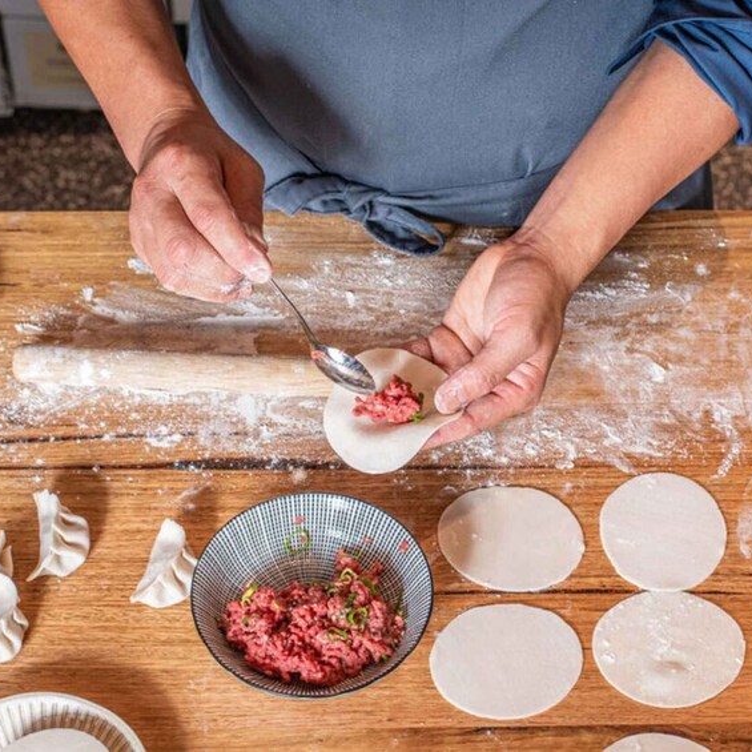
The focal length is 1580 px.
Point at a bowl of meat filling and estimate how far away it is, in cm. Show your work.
Position in the image: (310, 594)
Opposite edges: (190, 602), (430, 588)
Apparent size = √((430 − 190)² + (602 − 588)²) = 240 px
True size ≈ 14.1 cm
Distance from the camera = focal length × true size ÷ apparent size = 1580 × 14.1 ÷ 240 = 92.8 cm
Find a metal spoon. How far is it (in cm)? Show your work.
Position in the image: (333, 357)
Opposite edges: (269, 280), (366, 393)
Apparent size = √((366 − 269)² + (393 − 280)²) = 149 px
True size ≈ 9.6 cm
Distance from the camera = focal length × true size ÷ apparent size = 1580 × 9.6 ÷ 149 = 101.8 cm
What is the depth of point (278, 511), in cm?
94.8
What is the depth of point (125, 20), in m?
1.03
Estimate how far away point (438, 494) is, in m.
1.01
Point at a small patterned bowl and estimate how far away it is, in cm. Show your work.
Position in the image: (316, 562)
Opposite edges: (190, 586), (427, 564)
Apparent size = √((427 − 190)² + (586 − 564)²) = 238 px
True size ≈ 14.2 cm
Distance from the camera = focal length × true size ÷ apparent size = 1580 × 14.2 ÷ 238 = 94.3 cm
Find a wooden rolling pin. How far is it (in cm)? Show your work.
Position in the image: (171, 372)
Opposite edges: (13, 364), (330, 382)
Apparent size = √((330 − 13)² + (382 − 364)²) = 318 px
True size ≈ 20.7 cm
Distance from the camera = focal length × true size ÷ apparent size = 1580 × 20.7 ÷ 318 = 102.8 cm
